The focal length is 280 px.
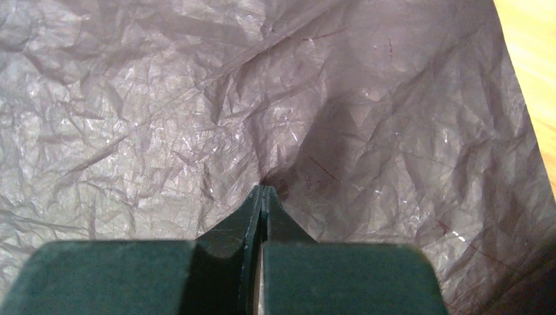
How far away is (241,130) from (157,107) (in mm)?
45

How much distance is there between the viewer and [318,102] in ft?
0.435

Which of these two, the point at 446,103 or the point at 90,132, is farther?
the point at 90,132

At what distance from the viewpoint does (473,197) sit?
0.435 ft

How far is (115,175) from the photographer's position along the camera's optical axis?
151 millimetres

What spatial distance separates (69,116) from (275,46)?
114 millimetres

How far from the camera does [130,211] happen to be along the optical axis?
0.503ft

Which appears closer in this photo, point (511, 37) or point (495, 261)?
point (511, 37)

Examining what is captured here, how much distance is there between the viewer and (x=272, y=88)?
13.4 cm

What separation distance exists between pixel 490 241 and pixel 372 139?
0.076 meters

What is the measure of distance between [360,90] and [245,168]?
6.6cm

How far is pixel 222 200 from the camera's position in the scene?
14.6 cm

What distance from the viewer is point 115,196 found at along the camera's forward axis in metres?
0.153

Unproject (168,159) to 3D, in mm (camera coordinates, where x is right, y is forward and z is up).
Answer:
(-55, 146, -2)

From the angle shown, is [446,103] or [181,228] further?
[181,228]

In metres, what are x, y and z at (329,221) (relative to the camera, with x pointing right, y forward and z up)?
(0.028, 0.145, -0.034)

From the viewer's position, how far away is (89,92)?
5.70 inches

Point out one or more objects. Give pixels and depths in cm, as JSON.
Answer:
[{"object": "paper", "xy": [164, 111], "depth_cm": 14.2}]
